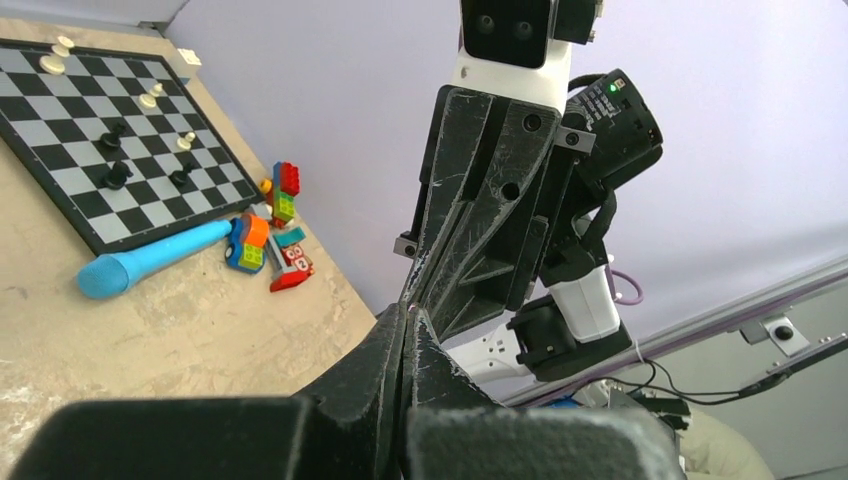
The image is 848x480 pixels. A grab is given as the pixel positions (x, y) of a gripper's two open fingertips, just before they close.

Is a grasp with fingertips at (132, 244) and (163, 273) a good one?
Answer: Yes

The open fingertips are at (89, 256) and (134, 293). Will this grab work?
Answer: Yes

